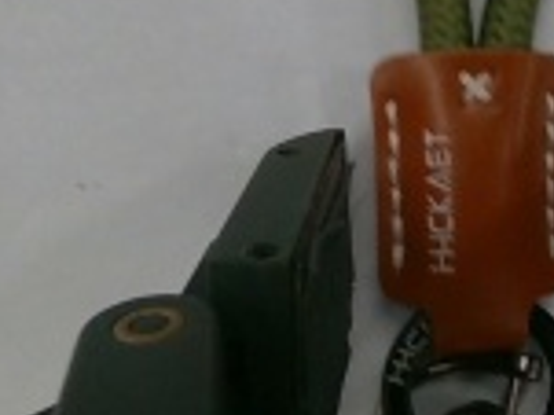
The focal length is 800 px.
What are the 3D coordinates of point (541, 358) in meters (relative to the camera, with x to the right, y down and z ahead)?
(0.038, 0.022, 0.109)

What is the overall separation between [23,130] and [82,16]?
18 millimetres

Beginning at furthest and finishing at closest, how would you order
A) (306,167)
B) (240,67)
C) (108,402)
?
(240,67) → (306,167) → (108,402)

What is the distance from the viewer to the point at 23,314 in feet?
0.408

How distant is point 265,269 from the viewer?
0.249 ft

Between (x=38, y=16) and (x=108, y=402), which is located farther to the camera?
(x=38, y=16)

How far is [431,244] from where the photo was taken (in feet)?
0.344

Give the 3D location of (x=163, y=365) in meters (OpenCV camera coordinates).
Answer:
(-0.009, 0.013, 0.071)

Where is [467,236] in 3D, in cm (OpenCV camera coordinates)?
(2.5, 0.4, 10.4)

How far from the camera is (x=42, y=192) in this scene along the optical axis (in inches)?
4.79

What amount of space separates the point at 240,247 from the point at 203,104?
0.042 m

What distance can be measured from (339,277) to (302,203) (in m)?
0.018

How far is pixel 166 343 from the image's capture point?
0.074 meters

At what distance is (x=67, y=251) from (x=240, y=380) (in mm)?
52

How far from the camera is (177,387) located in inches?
2.70

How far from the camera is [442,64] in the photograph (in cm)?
10.2

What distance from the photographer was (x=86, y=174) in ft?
0.395

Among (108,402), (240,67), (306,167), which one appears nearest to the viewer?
(108,402)

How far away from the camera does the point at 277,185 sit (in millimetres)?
89

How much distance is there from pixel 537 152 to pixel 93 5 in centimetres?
6.4

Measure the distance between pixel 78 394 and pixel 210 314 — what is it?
1.4cm

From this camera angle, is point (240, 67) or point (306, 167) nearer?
point (306, 167)
